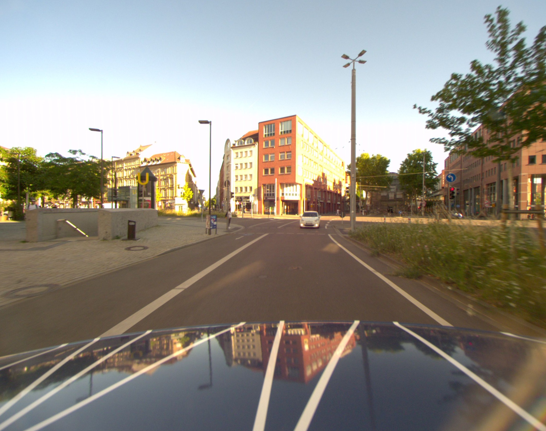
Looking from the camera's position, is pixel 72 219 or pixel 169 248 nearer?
pixel 169 248

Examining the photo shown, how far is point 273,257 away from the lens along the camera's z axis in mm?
7692

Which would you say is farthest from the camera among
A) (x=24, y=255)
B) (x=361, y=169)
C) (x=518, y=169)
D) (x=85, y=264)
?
(x=361, y=169)

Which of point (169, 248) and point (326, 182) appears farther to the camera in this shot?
point (326, 182)

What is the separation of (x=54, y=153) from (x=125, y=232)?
53.6ft

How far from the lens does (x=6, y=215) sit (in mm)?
22042

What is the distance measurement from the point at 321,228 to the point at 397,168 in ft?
178

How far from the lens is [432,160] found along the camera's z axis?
61.0 m

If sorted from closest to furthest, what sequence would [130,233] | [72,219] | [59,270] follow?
[59,270], [130,233], [72,219]

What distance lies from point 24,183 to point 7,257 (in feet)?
102

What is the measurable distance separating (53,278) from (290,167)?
155 feet

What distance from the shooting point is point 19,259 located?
7.38 meters

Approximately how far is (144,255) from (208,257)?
243 cm

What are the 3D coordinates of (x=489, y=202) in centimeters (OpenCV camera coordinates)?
(3624, -219, 3521)

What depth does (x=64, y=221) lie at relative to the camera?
36.2 feet

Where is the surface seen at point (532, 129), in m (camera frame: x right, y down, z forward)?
(5.85, -1.93, 4.67)

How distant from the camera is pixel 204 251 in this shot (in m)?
9.61

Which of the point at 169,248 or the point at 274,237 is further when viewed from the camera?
the point at 274,237

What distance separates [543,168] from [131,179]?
4002 inches

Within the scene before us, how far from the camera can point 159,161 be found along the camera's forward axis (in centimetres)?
7193

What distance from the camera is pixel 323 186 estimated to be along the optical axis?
2601 inches

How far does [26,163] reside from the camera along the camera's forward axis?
1057 inches

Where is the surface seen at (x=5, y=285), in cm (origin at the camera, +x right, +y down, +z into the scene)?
(-595, 157, 526)
